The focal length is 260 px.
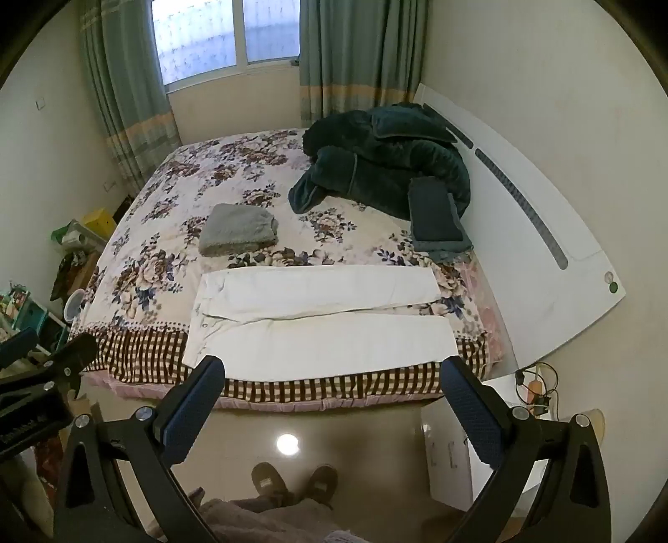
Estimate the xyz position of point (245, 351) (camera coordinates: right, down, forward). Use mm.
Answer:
(-254, 205, 702)

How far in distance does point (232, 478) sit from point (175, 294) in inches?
32.28

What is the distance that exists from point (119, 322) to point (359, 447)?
1.108 meters

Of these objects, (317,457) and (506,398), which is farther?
(317,457)

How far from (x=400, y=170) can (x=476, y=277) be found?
22.40 inches

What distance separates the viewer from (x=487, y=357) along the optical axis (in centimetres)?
70.9

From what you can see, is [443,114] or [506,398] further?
[443,114]

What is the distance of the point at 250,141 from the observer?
1.524 meters

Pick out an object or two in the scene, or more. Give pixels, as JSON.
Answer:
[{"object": "white nightstand", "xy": [459, 451]}]

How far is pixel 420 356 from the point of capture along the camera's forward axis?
0.703 m

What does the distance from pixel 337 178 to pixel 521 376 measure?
1.059 meters

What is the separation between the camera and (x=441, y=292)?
84.9 centimetres

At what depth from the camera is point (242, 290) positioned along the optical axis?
2.720 feet

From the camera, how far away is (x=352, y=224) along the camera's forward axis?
104.5cm

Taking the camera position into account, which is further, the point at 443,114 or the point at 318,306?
the point at 443,114

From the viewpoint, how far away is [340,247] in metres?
0.969

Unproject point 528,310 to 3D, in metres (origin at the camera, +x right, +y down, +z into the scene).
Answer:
(0.665, 0.099, 0.681)

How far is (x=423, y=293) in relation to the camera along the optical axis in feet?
2.749
